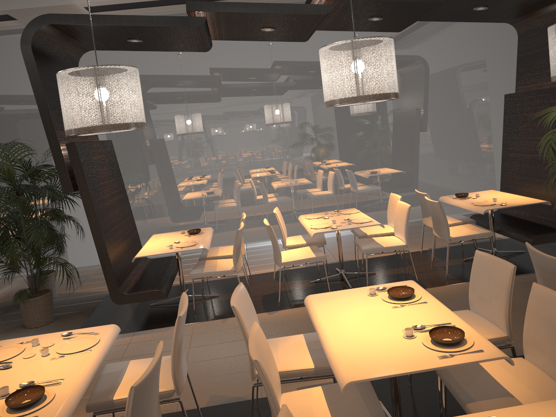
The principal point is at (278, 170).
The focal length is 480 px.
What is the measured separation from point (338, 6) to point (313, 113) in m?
2.91

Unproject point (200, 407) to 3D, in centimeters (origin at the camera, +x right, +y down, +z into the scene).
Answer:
(-54, 165, 334)

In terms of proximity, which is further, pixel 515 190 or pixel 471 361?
pixel 515 190

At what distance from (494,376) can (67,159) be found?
410 centimetres

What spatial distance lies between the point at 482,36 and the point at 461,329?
6.90 meters

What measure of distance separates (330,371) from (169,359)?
1.06 metres

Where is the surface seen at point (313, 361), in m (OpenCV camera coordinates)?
(0.21, 1.12, 2.83)

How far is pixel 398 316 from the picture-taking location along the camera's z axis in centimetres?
271

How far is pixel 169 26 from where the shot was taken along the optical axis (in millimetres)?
4674

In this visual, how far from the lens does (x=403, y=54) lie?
7.92 m

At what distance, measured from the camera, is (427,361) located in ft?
7.14

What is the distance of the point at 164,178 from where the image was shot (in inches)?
304

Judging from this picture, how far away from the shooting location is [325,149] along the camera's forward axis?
7.91 meters

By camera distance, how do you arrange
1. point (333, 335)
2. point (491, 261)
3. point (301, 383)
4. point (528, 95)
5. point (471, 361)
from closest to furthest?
1. point (471, 361)
2. point (333, 335)
3. point (491, 261)
4. point (301, 383)
5. point (528, 95)

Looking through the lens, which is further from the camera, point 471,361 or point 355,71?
point 355,71

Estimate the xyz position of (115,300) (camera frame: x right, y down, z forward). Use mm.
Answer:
(-1623, 1300, 4807)

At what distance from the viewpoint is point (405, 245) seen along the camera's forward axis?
205 inches

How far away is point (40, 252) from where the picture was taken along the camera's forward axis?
17.0 feet

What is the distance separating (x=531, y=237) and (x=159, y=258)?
14.4 feet

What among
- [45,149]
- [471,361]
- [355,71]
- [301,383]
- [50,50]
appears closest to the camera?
[471,361]

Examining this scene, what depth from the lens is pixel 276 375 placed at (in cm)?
246

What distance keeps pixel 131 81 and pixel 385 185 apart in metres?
5.29

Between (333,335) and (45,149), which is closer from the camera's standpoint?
(333,335)
